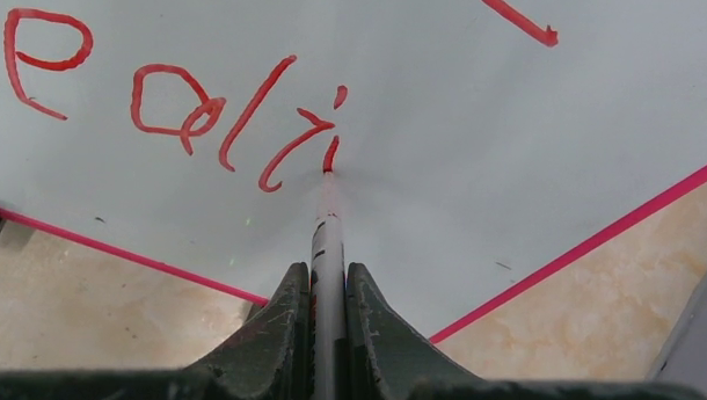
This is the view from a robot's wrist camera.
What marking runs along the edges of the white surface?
A pinkish-red stripe
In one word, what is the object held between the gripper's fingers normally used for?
Writing
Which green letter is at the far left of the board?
The letter at the far left is red, not green, and it looks like a P.
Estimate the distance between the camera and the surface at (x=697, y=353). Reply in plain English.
Around 393 mm.
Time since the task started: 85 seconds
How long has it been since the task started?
85 seconds
